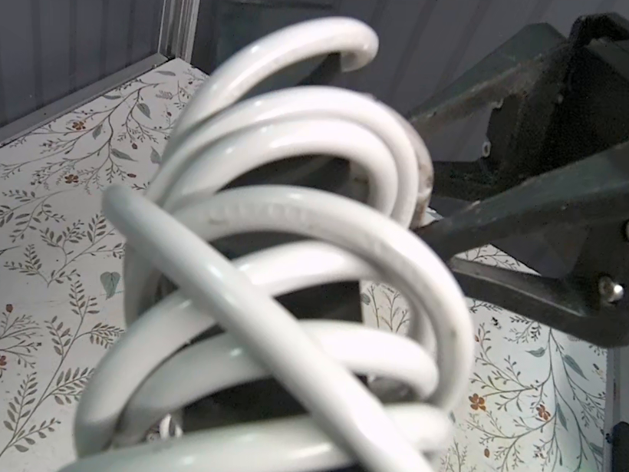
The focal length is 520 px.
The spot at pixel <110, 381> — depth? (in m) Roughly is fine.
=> 0.07 m.
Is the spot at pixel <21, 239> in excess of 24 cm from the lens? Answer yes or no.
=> Yes.
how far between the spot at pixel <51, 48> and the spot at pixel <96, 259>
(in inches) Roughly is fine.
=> 11 in.
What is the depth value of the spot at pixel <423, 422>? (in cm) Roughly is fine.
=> 8 cm.
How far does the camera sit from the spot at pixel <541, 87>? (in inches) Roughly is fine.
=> 7 in.
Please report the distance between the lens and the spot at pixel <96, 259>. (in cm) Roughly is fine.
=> 49 cm.
